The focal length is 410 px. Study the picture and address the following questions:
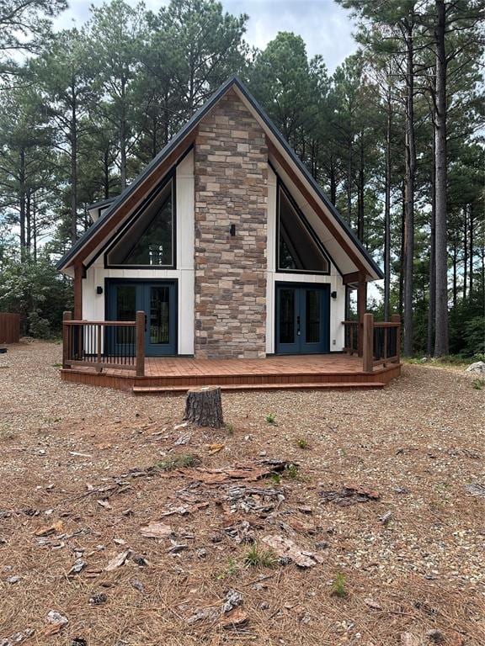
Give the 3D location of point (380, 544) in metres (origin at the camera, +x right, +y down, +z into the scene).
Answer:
(0.85, 1.37, 2.54)

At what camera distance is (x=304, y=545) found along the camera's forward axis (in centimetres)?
249

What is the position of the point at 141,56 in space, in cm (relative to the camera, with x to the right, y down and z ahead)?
(-431, -1132, 1747)

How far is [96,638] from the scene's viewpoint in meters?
1.78

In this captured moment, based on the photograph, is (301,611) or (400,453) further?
(400,453)

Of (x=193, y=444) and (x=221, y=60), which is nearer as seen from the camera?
(x=193, y=444)

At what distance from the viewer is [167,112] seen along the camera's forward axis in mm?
18938

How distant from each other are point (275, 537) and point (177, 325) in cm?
817

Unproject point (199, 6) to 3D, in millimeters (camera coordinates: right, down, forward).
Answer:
(-1880, -14016, 18188)

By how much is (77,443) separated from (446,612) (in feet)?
11.9

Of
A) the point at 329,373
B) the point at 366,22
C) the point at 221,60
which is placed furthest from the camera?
the point at 221,60

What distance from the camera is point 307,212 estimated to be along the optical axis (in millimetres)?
11070

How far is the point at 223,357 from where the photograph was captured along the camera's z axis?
32.9 ft

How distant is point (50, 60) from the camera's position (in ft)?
57.9

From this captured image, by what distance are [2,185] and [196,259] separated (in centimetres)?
2068

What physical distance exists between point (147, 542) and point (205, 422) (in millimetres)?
2141

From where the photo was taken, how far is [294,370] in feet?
26.9

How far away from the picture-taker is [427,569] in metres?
2.31

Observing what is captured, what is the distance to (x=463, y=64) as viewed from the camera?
14.1 metres

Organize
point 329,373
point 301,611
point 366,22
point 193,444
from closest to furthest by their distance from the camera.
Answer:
point 301,611 → point 193,444 → point 329,373 → point 366,22

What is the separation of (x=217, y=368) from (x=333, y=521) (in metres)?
5.80

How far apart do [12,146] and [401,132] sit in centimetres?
1984

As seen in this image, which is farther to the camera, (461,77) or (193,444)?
(461,77)
